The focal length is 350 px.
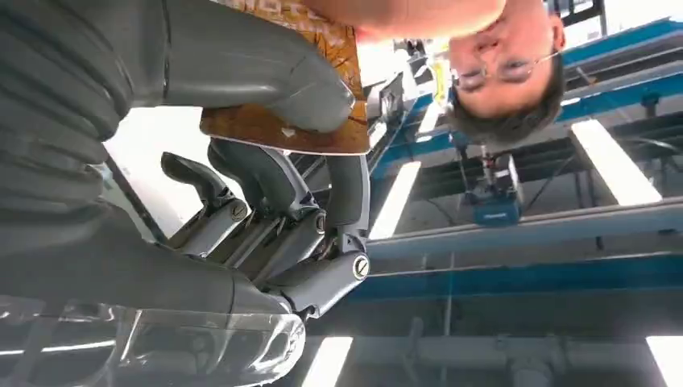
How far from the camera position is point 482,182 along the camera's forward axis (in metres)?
2.146

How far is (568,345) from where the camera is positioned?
71.12 inches

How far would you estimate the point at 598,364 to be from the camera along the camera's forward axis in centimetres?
170.7

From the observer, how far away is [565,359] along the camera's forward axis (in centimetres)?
177.7

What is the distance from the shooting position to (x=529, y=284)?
7.762 feet

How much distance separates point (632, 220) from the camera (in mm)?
2090

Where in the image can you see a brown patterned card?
(250, 122)
